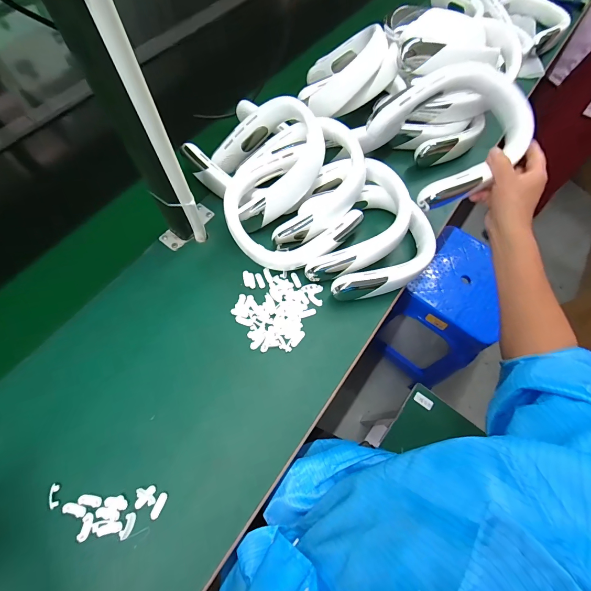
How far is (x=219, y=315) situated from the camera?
0.49 meters

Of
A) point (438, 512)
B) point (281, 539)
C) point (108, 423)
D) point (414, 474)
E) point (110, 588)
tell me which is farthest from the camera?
point (108, 423)

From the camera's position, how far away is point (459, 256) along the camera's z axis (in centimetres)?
91.9

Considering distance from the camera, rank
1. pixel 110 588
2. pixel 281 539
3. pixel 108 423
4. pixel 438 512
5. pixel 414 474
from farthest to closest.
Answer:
pixel 108 423 → pixel 110 588 → pixel 281 539 → pixel 414 474 → pixel 438 512

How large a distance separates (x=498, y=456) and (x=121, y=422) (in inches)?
17.30

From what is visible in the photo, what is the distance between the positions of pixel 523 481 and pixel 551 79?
1.54 m

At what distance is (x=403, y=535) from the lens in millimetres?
241

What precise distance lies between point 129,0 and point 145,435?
1588mm

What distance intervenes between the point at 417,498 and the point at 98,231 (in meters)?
0.61

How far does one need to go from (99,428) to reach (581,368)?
1.996 feet

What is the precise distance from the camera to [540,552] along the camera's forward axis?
142 mm

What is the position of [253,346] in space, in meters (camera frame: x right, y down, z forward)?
(-0.063, 0.076, 0.467)

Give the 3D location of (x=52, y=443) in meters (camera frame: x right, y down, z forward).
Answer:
(-0.322, 0.196, 0.411)

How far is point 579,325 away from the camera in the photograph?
39.92 inches

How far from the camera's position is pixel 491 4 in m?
0.74

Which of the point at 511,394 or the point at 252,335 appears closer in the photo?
the point at 511,394

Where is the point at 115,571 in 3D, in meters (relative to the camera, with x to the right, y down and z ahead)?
(-0.206, 0.316, 0.357)

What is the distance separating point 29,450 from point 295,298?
1.350ft

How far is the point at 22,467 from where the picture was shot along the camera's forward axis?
397 millimetres

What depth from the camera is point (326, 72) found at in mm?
680

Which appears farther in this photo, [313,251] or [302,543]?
[313,251]

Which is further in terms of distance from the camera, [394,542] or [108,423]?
[108,423]

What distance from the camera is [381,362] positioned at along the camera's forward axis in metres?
1.20
